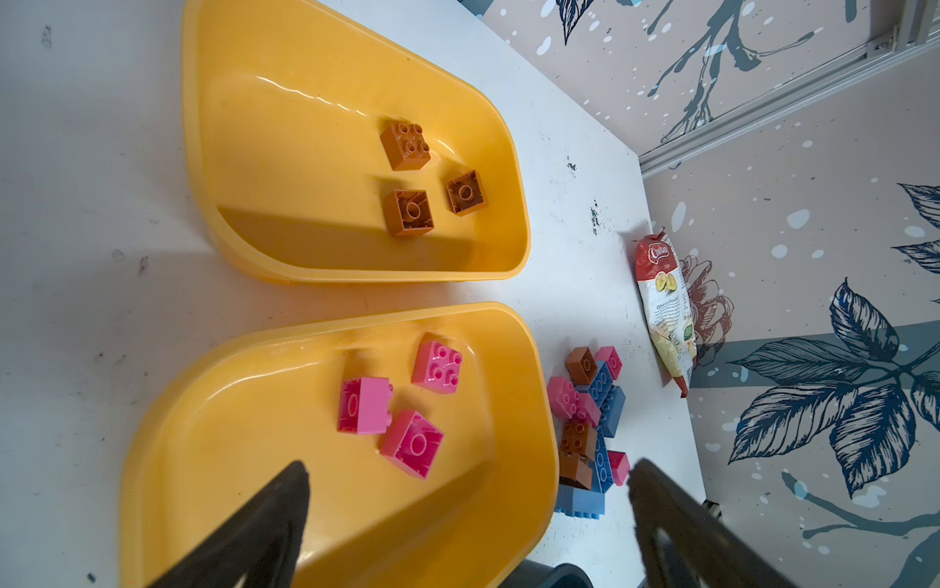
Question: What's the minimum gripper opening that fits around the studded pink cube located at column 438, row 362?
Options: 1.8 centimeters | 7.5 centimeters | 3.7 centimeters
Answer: 3.7 centimeters

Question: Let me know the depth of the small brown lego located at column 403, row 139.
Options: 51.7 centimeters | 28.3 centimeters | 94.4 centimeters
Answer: 28.3 centimeters

